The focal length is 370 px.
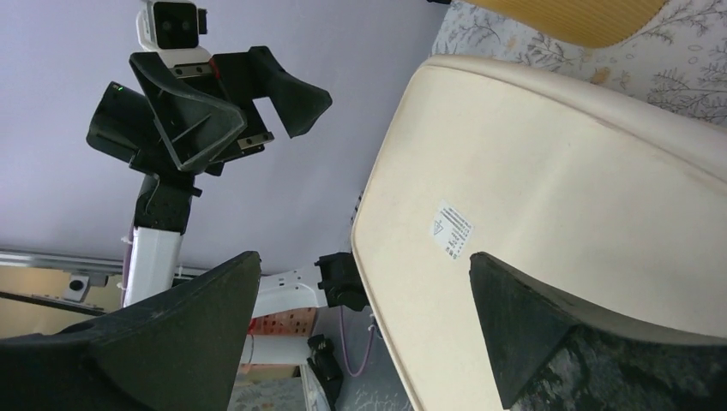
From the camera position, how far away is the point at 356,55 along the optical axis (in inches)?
29.66

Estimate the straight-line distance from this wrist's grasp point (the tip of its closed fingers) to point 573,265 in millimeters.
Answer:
107

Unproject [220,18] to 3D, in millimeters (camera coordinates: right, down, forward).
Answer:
(-260, -340, 652)

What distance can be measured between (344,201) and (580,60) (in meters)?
0.613

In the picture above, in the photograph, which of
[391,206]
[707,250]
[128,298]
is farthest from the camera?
[128,298]

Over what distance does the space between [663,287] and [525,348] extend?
0.298 feet

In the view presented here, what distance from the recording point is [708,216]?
0.444 feet

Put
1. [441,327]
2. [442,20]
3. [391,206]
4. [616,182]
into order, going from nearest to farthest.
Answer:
[616,182] < [441,327] < [391,206] < [442,20]

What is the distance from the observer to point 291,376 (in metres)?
1.031

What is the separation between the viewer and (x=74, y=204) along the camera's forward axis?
28.76 inches

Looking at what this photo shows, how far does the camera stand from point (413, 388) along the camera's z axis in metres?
0.276

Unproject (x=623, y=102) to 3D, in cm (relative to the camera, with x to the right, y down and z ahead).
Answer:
(12.0, -5.0, 17.2)

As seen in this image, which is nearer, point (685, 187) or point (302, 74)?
point (685, 187)

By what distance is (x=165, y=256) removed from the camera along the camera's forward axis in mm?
474

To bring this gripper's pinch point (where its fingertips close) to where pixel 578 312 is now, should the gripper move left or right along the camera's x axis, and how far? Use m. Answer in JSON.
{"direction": "right", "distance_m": 0.047}

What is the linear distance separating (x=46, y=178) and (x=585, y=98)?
87.7 cm

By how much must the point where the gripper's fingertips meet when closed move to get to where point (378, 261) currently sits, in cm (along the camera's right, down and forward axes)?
(1.2, 3.2, 21.4)

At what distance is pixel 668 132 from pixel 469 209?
0.122 metres

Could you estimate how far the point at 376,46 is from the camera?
29.82 inches

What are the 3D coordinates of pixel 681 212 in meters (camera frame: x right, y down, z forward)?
(0.123, 0.001, 0.143)

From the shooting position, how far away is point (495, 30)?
0.567 meters

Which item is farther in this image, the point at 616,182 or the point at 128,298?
the point at 128,298

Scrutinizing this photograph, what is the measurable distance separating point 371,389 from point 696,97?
0.653 metres

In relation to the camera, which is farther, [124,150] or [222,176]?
[222,176]

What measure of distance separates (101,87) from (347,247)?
2.002 feet

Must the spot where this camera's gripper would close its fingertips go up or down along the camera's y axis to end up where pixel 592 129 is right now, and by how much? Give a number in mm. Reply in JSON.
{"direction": "up", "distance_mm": 58}

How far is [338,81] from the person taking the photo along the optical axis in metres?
0.771
